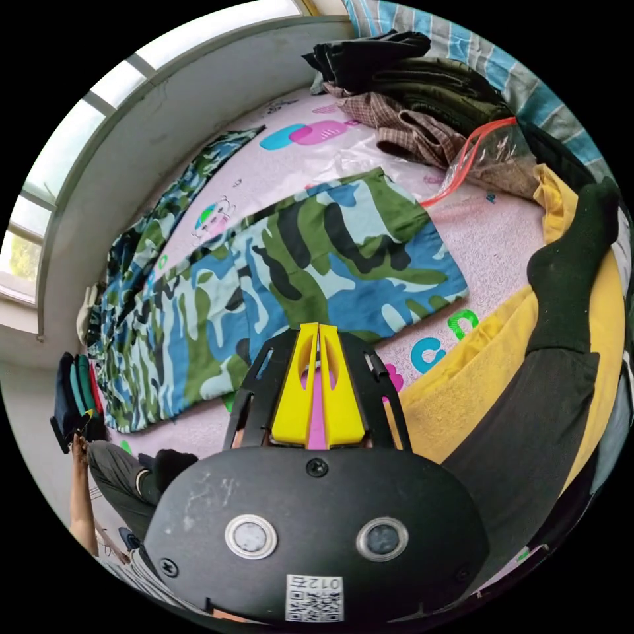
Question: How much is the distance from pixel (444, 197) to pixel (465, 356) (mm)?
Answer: approx. 248 mm

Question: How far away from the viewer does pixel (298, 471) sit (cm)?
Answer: approx. 4.2 cm

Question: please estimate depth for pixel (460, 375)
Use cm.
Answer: approx. 16.7 cm

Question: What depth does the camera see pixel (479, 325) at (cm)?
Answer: approx. 18.4 cm

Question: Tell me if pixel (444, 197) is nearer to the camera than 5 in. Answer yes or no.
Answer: no

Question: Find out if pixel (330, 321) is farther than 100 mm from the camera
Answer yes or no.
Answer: yes

